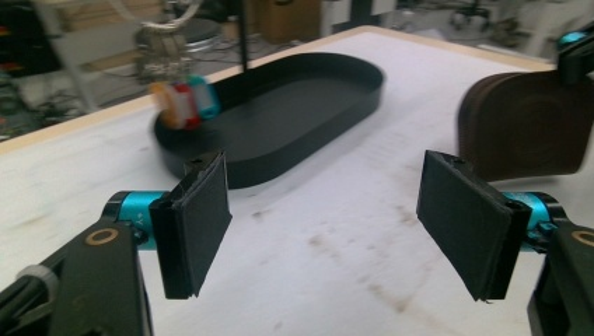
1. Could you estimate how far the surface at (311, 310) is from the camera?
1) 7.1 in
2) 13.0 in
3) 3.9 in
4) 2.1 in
1)
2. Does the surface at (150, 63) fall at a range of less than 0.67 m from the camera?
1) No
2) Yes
2)
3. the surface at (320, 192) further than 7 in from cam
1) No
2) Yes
2)
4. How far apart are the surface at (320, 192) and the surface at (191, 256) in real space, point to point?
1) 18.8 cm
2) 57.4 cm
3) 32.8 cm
1)
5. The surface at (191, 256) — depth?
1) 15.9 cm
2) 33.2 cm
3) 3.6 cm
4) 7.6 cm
4)
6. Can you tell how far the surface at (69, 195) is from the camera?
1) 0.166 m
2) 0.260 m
2)
